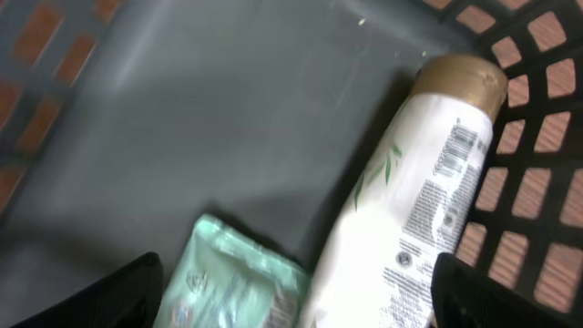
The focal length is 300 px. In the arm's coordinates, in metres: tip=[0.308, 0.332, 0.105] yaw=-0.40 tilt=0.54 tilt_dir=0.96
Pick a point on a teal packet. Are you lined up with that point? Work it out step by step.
Teal packet: at (238, 287)
Where the gripper would land: (273, 229)
Error right in the picture: about -0.020 m
Error up in the picture: about -0.027 m
Picture right, in the arm's axes = (cos(yaw), sin(yaw)) = (cos(-0.40), sin(-0.40)) = (0.921, -0.389)
Picture up, in the arm's axes = (-sin(yaw), cos(yaw)) = (0.389, 0.921)
Move = error right * picture right + error up * picture up = -0.020 * (0.921, -0.389) + (-0.027) * (0.389, 0.921) = (-0.029, -0.017) m
Goal = tip + move = (0.308, 0.332) + (-0.029, -0.017) = (0.279, 0.315) m
Distance to move = sqrt((-0.029)^2 + (-0.017)^2) = 0.034 m
Lined up (within 0.02 m)? 0.034 >= 0.02, so no
